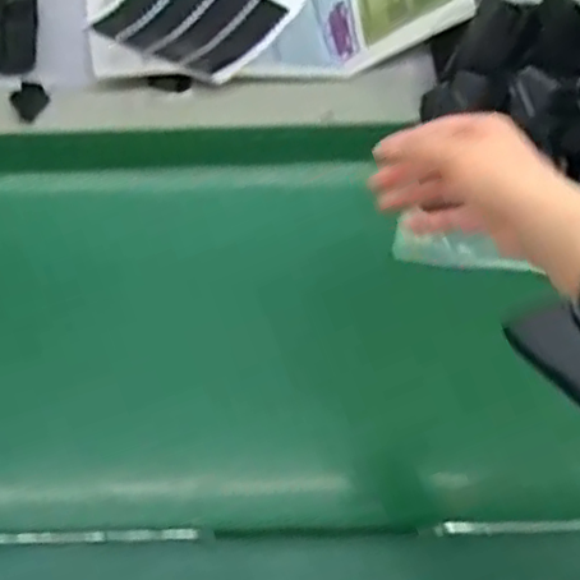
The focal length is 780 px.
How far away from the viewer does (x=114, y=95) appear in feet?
2.597

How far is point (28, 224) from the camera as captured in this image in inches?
30.81

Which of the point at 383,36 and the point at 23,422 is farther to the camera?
the point at 383,36

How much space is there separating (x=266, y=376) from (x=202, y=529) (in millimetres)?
227

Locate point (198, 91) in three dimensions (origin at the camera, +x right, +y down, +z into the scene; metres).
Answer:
(-0.095, -0.199, 0.814)

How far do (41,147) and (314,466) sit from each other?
0.431 meters

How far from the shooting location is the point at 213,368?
83.8cm

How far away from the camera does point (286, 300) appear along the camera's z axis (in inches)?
32.88

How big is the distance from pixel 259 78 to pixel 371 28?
13.1cm

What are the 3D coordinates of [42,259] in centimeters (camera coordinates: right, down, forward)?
(-25.7, -3.2, 79.2)

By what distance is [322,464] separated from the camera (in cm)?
81.8

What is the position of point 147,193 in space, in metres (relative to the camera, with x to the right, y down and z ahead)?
(-0.149, -0.100, 0.818)

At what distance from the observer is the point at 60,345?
798 mm

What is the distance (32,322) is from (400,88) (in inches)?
17.72

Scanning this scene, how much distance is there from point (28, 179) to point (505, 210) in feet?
1.583

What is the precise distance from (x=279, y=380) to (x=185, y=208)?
20.6 centimetres

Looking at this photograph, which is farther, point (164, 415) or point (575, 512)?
point (164, 415)

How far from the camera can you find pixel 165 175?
0.817 metres

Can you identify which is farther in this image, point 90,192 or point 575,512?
point 90,192

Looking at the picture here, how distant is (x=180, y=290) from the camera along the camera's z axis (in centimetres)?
83.5

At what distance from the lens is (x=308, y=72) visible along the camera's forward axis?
835 millimetres
